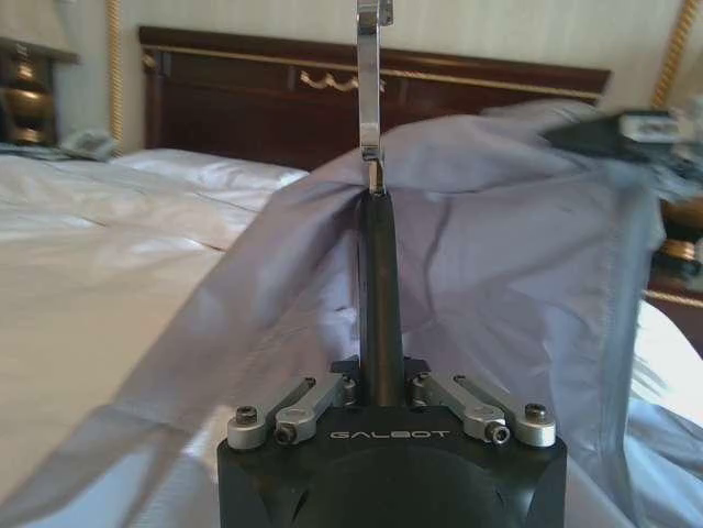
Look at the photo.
Q1. Q: distance between the spot at <177, 274> and the spot at <283, 30> (meters)? Number only.
A1. 1.52

Q2. The spot at <501, 46> — depth (meters)? Number only.
A2. 1.62

Q3. Need depth of the spot at <283, 30> from the camera. Report lengths in meters. Number only.
A3. 1.83

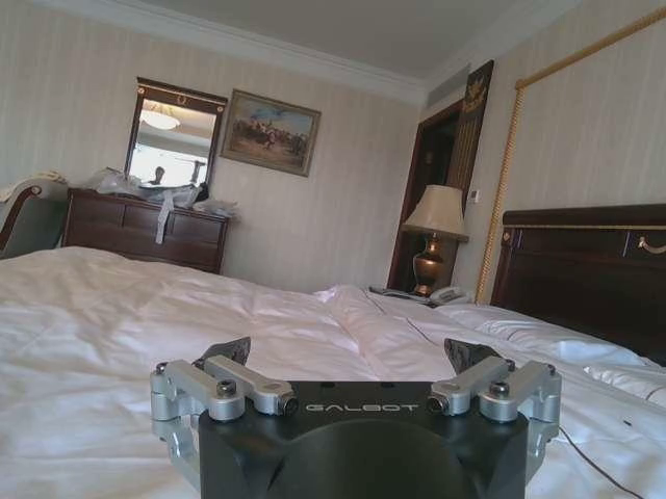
Q4. Q: distance between the spot at <267, 235> and the spot at <368, 35> (meters)? Number only.
A4. 1.90

Q5. The spot at <267, 235> — depth (meters)? Number only.
A5. 3.77

Q6. Need depth of the spot at <625, 134> from the camera. Report lengths in meters. Number only.
A6. 1.66

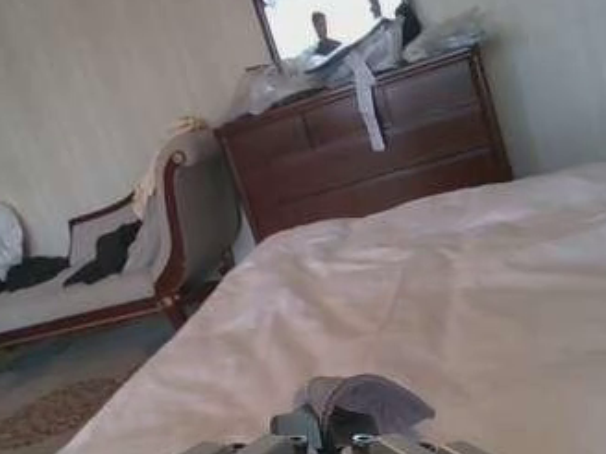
Q7. Q: distance between the spot at <106, 211> and the spot at <187, 274> (meters)? Number only.
A7. 1.00

Q8. The spot at <130, 231> — depth (meters)? Number only.
A8. 3.54

Q9. Need depth of the spot at <187, 274> from the camera. Report lengths in meters. Number only.
A9. 3.22

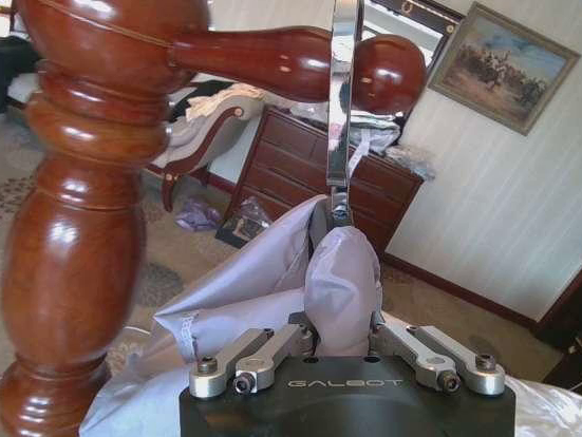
Q10. Q: distance between the spot at <163, 266> and the spot at <470, 249> (meters)? Number only.
A10. 2.42

Q11. The spot at <163, 266> — depth (meters)? Number only.
A11. 2.34

Q12. Need depth of the spot at <300, 173> from the camera. Report lengths in meters. Number only.
A12. 2.89

